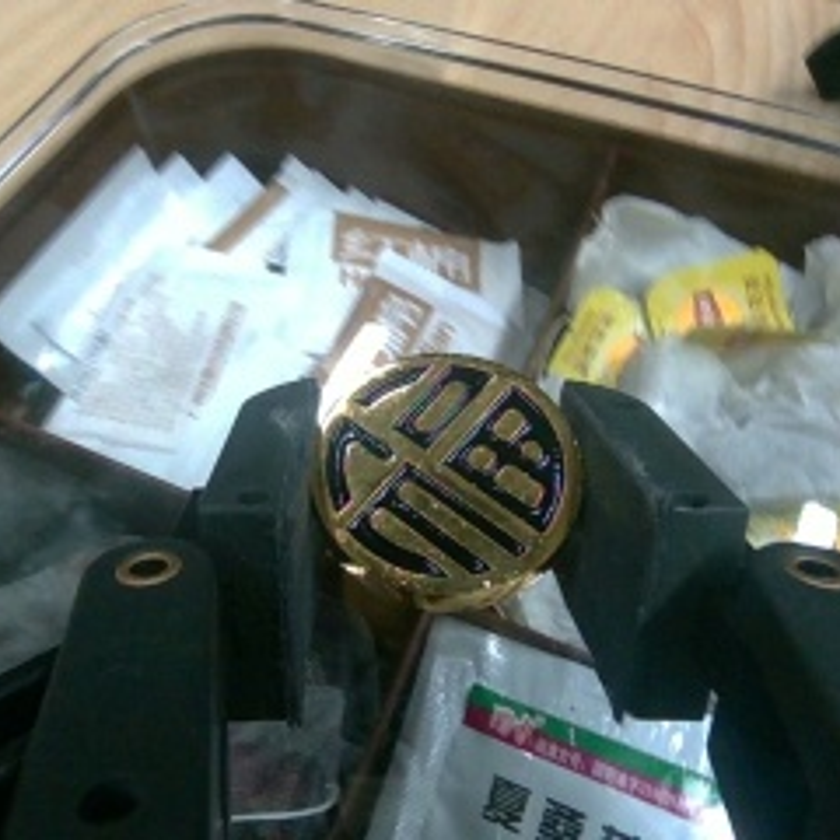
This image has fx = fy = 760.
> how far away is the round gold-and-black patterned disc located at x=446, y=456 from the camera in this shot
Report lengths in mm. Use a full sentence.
The round gold-and-black patterned disc located at x=446, y=456 is at a depth of 94 millimeters.
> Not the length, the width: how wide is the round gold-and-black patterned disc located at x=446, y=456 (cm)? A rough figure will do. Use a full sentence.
The width across the round gold-and-black patterned disc located at x=446, y=456 works out to 3 centimeters.
